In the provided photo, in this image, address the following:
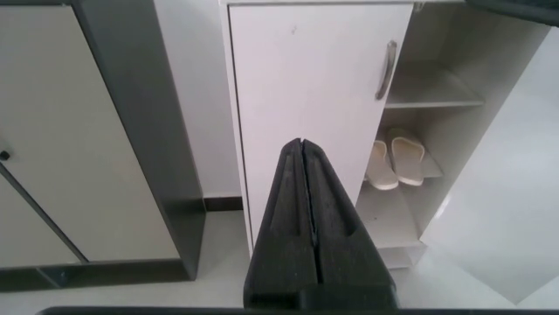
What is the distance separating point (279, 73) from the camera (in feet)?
1.375

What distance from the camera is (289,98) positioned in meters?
0.448

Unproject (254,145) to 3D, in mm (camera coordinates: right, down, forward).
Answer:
(-43, -29, 506)

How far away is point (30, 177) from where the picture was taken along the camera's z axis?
52.0cm

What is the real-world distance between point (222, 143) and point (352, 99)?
46.7 cm

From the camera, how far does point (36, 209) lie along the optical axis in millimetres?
581

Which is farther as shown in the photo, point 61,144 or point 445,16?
point 445,16

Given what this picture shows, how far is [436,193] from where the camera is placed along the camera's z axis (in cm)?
71.8

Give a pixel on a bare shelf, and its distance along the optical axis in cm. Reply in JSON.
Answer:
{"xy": [437, 87], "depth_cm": 59.8}

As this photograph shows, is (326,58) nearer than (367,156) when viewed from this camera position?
Yes

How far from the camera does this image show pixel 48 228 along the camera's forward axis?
2.043ft

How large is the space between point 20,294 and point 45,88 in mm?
735

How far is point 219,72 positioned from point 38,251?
0.612 m

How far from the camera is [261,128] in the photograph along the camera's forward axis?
1.583 feet

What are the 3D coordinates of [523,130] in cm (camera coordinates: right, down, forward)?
(44.2, -5.7, 50.7)

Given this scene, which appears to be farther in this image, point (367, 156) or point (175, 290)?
point (175, 290)

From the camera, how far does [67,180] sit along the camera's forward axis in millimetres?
533

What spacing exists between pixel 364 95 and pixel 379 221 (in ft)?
1.632
